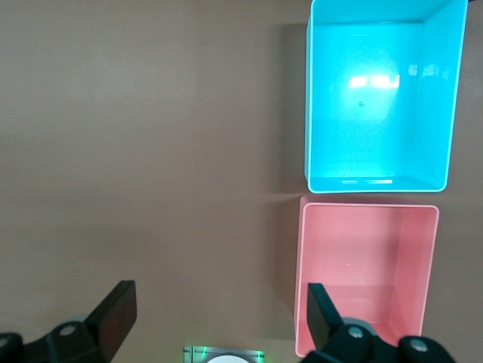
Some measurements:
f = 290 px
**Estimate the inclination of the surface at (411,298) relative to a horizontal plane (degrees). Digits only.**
80

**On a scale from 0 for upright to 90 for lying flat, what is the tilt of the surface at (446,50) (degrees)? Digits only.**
1

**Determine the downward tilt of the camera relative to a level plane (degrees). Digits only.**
79

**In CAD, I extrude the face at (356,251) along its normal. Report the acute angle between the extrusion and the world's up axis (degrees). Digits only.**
0

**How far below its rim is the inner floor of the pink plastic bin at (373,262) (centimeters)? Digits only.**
7.8

